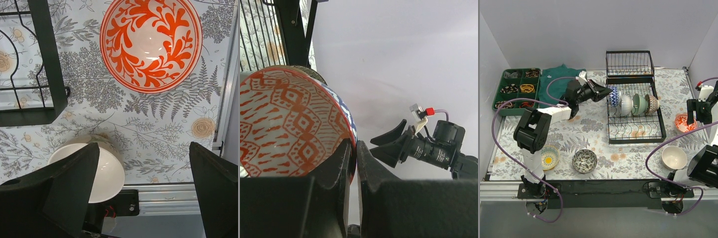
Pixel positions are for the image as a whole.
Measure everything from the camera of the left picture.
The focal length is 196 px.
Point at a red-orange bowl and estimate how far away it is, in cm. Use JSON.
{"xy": [150, 44], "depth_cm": 25.8}
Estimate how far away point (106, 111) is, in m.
0.316
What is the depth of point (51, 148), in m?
0.345
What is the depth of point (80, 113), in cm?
31.6
